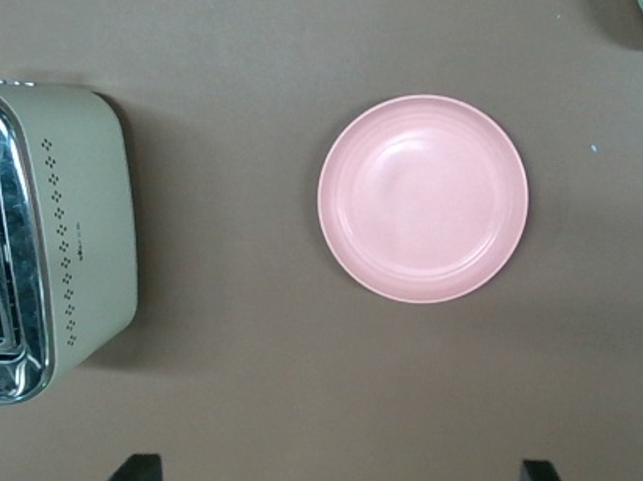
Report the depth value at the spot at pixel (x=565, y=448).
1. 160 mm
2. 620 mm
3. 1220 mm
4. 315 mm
2. 620 mm
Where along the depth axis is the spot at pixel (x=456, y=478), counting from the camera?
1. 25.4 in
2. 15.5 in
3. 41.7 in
1. 25.4 in
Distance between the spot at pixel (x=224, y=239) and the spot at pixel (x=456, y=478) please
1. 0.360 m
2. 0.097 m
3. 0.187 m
1. 0.360 m
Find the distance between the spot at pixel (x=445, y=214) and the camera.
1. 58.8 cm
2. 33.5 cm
1. 58.8 cm
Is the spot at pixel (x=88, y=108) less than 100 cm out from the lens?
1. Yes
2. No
1. Yes
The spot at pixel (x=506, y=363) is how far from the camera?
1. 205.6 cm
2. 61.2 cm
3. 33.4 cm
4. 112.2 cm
2. 61.2 cm
